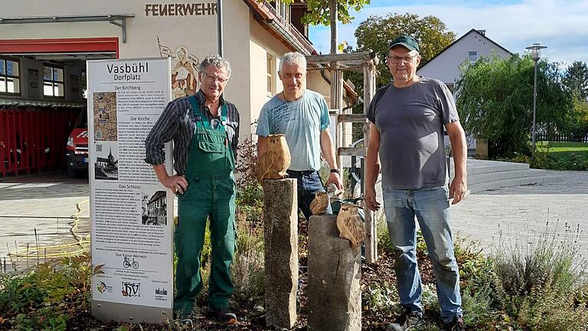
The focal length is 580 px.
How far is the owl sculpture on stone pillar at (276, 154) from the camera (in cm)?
393.4
